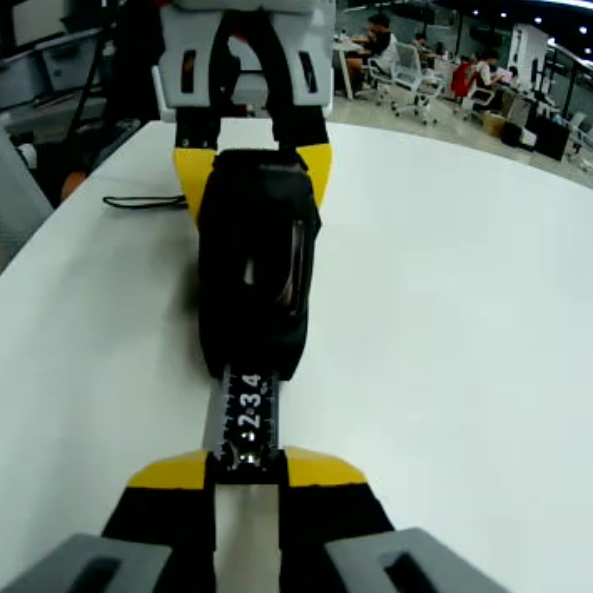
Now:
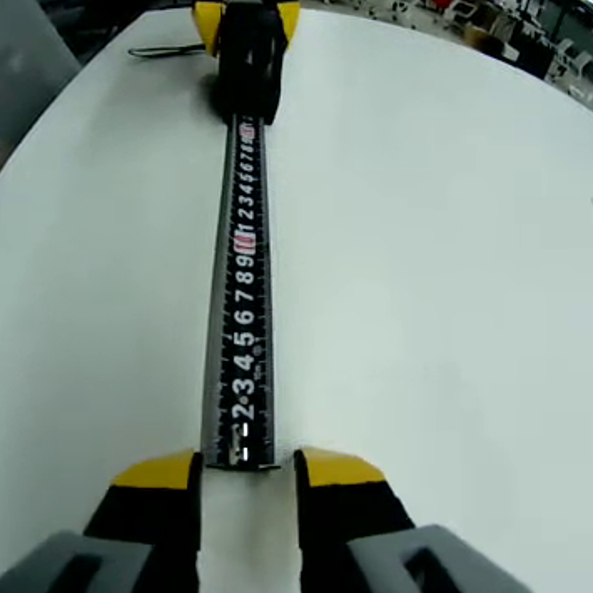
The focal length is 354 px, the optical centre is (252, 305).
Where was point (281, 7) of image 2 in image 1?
[306, 155]
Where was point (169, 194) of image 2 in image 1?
hidden
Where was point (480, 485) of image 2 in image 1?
out of view
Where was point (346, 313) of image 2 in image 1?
out of view
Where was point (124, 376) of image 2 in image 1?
out of view
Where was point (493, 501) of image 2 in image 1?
out of view
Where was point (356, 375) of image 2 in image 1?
out of view
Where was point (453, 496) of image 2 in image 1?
out of view
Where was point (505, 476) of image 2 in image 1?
out of view
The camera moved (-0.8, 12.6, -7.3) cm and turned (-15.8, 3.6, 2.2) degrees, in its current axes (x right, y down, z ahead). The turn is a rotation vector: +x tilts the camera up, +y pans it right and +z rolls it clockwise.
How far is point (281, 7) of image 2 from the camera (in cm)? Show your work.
Same point in image 1: (306, 155)
Lens distortion: too large to triangulate
Depth by eye ≈ 21.1 cm
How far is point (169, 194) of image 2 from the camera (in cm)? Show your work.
Same point in image 1: hidden, so can't triangulate
Depth by eye ≈ 19.7 cm
